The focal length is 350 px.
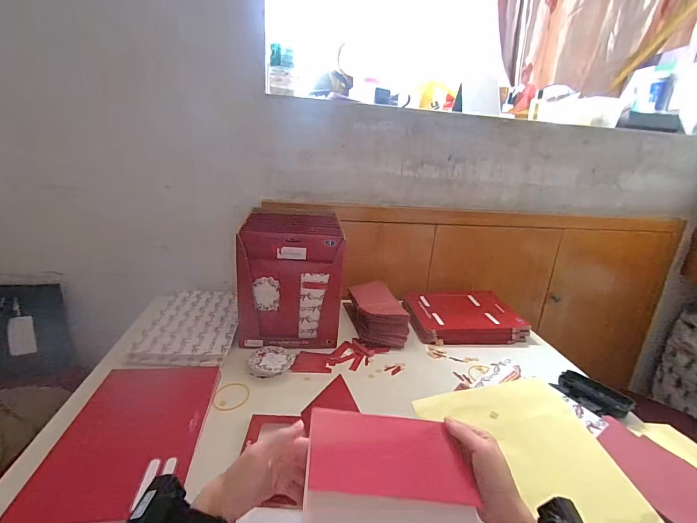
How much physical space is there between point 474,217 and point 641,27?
1.20m

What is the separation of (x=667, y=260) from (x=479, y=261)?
70.7cm

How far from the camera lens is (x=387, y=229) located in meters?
0.95

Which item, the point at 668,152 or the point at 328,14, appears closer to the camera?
the point at 668,152

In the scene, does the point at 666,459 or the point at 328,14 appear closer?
the point at 666,459

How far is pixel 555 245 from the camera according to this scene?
1.06 metres

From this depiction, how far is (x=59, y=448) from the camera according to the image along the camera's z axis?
455 millimetres

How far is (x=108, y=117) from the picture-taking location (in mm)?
812

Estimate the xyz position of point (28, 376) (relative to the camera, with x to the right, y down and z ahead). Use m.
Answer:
(-0.752, 0.270, 0.824)

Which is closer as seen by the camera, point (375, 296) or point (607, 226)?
point (375, 296)

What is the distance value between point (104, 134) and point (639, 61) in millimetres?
1914

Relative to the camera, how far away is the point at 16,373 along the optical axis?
808mm

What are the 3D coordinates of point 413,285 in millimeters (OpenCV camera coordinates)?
(186, 70, 1011)

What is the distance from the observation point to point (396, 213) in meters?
0.94

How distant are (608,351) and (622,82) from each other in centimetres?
111.6

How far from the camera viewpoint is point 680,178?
1062 mm

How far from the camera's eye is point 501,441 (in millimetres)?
493

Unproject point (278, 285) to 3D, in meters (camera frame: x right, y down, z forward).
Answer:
(-0.135, 0.048, 0.684)

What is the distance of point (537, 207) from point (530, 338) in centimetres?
43.3

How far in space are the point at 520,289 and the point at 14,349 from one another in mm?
1325

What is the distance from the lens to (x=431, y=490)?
15.24 inches

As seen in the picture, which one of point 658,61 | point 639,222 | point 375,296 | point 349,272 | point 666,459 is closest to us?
point 666,459

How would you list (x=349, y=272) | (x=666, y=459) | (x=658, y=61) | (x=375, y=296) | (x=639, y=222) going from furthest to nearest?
(x=658, y=61), (x=639, y=222), (x=349, y=272), (x=375, y=296), (x=666, y=459)
